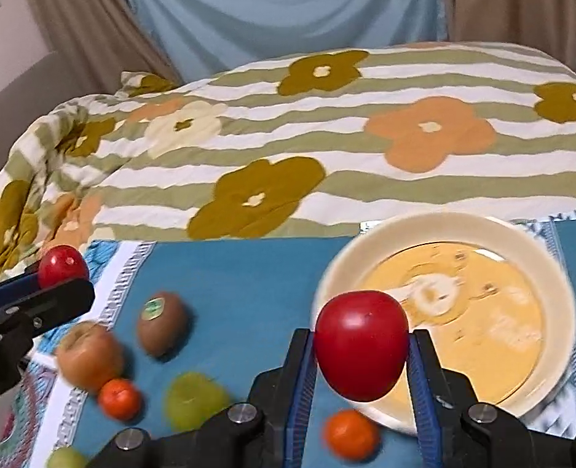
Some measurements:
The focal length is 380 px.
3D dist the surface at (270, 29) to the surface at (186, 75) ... 47.0 centimeters
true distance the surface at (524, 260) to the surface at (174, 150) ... 95.0 centimeters
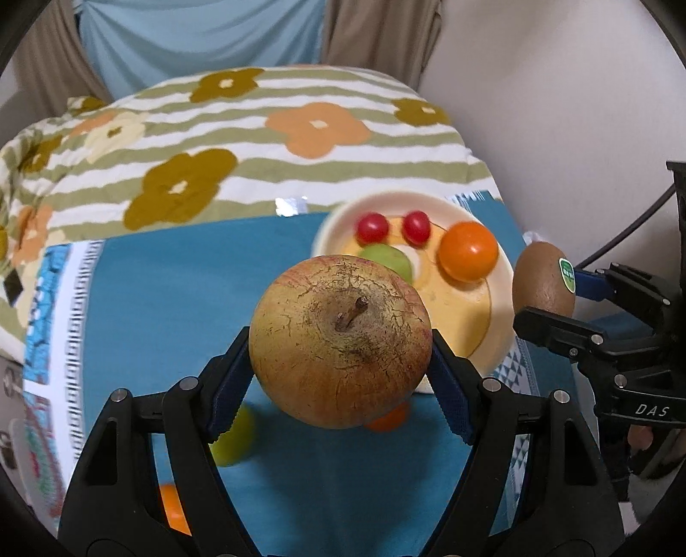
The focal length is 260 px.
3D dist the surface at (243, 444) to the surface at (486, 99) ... 114.8 centimeters
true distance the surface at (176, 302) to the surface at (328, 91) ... 85.8 centimeters
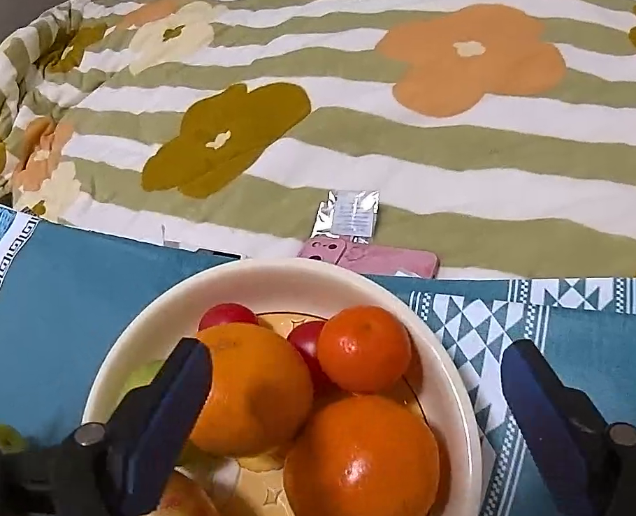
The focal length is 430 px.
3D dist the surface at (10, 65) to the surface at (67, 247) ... 93.0 centimeters
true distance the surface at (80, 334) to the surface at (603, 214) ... 49.3 centimeters
